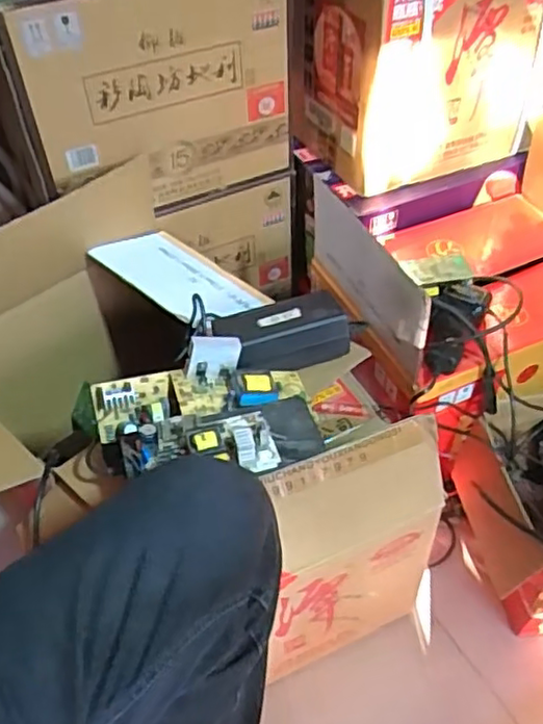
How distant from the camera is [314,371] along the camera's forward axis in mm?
810

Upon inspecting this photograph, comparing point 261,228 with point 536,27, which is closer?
point 536,27

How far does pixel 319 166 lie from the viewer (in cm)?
107.8

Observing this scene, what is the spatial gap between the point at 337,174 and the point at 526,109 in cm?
29.9

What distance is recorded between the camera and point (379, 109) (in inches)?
37.08

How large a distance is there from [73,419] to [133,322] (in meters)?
0.18

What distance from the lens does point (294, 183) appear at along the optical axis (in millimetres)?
1121

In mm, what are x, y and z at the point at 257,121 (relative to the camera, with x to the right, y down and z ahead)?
(-20, -356, 1017)

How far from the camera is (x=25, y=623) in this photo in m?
0.43

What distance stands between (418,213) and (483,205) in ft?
0.34

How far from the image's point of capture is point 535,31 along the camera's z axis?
3.090 feet

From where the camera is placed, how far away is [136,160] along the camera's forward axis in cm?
96.6

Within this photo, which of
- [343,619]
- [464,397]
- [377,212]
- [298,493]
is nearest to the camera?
[298,493]

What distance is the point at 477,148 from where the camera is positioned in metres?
1.04

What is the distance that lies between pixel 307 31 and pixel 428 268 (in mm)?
405

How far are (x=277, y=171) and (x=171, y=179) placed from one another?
0.18 metres

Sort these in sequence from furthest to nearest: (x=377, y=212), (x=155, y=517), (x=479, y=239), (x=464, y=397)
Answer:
1. (x=479, y=239)
2. (x=377, y=212)
3. (x=464, y=397)
4. (x=155, y=517)

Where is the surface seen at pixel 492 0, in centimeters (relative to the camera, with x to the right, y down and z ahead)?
(28.4, -46.2, 88.1)

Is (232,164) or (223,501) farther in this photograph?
(232,164)

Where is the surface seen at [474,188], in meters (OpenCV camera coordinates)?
(0.318, -0.269, 1.061)

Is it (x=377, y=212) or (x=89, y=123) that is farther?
(x=377, y=212)

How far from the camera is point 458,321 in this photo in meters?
0.83

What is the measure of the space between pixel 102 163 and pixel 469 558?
762 millimetres
